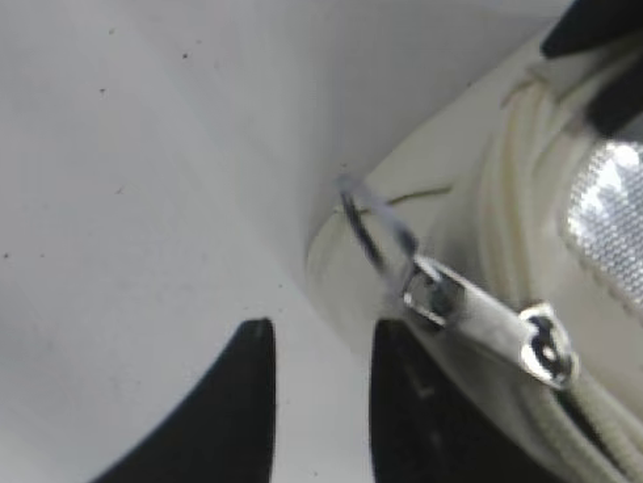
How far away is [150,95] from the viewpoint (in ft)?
0.725

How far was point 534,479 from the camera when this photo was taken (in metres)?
0.074

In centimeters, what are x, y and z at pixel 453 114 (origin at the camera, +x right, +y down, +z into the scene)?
(5.0, -4.8, 24.5)

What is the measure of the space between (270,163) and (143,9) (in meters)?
0.070

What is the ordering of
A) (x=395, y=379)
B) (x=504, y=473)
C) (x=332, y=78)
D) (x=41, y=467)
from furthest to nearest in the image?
(x=332, y=78) > (x=41, y=467) > (x=395, y=379) > (x=504, y=473)

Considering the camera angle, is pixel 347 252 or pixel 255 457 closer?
pixel 255 457

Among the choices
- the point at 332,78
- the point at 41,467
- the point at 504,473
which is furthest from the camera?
the point at 332,78

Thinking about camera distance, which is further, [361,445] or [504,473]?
[361,445]

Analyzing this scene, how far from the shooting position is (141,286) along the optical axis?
0.709ft

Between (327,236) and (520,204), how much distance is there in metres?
0.137

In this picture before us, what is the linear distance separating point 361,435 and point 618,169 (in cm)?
15.4

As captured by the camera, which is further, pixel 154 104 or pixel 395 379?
pixel 154 104

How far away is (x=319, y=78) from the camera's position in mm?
237

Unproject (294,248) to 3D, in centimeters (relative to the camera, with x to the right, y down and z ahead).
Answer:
(-1.0, 0.3, 23.0)

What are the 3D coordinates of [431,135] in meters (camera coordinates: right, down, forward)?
(0.041, -0.040, 0.241)

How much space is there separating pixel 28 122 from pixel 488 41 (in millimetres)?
174

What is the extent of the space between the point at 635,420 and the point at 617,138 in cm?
4.3

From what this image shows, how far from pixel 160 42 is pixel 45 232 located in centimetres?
7.6

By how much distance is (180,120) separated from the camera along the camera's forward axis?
22.3 centimetres

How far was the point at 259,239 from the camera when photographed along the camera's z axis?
0.227 m

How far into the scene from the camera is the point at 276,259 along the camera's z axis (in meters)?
0.228

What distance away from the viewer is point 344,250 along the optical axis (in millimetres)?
234

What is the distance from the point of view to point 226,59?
228mm
